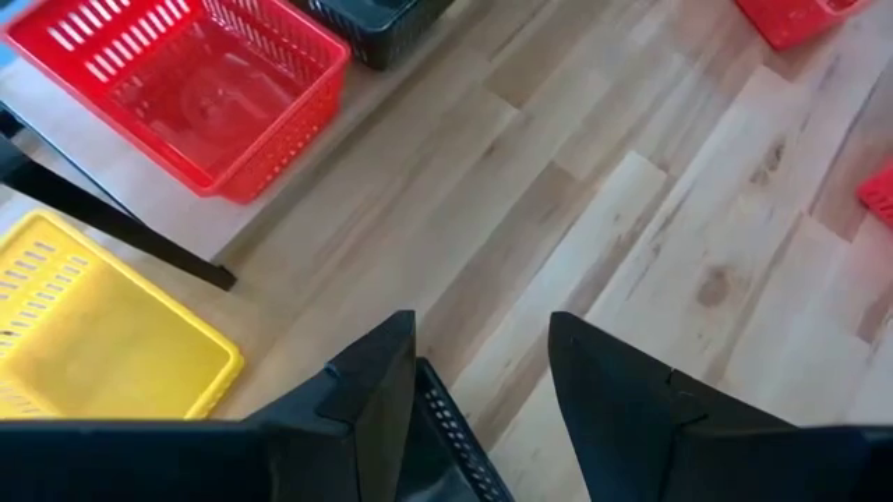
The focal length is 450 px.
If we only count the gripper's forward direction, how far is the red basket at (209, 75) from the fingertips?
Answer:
237mm
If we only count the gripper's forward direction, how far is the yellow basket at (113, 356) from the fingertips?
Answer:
152mm
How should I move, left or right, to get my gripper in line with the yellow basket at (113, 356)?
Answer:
Left
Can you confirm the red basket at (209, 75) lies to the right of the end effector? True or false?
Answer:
False
